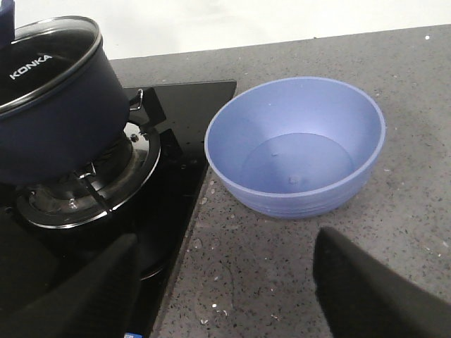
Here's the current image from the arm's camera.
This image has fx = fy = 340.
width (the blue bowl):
138 millimetres
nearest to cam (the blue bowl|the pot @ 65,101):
the pot
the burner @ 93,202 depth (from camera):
364 millimetres
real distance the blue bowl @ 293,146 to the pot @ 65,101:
216 millimetres
